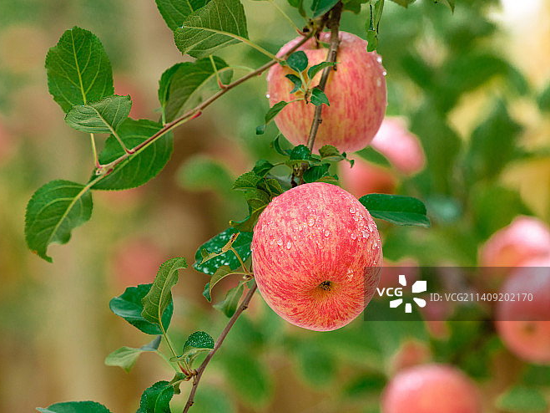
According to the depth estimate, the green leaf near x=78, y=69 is 22.3 in from the camera.
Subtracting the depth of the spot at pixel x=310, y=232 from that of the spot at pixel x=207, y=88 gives 3.7 in.
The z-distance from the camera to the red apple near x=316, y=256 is 20.8 in.
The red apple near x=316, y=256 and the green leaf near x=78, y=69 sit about 7.2 in from each other.
